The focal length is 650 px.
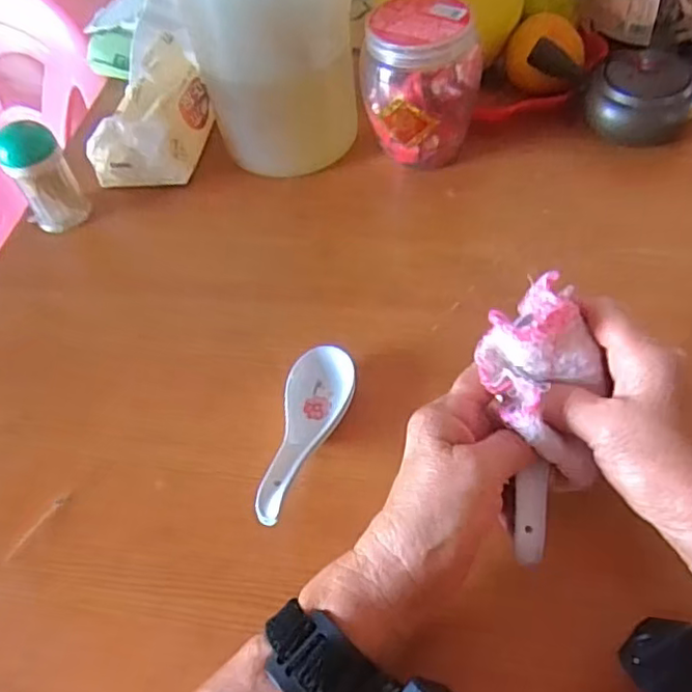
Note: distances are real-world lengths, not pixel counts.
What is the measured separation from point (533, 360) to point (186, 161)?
0.409 metres

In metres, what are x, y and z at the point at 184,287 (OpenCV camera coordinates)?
(-0.131, -0.046, 0.535)

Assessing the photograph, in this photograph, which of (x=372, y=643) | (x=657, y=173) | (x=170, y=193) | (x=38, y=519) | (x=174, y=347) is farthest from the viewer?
(x=170, y=193)

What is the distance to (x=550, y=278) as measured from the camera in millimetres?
358

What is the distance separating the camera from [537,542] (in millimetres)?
330

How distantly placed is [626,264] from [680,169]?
12.0 centimetres

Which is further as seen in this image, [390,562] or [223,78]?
[223,78]

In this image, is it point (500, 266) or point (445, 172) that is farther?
point (445, 172)

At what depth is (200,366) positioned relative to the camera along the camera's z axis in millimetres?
479

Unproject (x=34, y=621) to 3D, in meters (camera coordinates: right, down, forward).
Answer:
(-0.181, 0.161, 0.377)

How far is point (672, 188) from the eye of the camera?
0.549 meters

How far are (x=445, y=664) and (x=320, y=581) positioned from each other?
0.088m

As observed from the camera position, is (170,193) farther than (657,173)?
Yes

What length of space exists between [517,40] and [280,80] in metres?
0.241

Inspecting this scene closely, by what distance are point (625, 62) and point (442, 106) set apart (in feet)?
0.549

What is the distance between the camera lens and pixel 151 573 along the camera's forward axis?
1.282ft

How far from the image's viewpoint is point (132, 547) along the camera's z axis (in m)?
0.404

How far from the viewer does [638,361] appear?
30.2 cm

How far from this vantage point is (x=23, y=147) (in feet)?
1.743

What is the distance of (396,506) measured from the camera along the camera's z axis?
310 mm

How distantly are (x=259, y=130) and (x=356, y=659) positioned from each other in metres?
0.427

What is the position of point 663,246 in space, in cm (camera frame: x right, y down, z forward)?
(25.3, -7.9, 51.6)

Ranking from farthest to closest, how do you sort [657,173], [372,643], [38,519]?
[657,173], [38,519], [372,643]
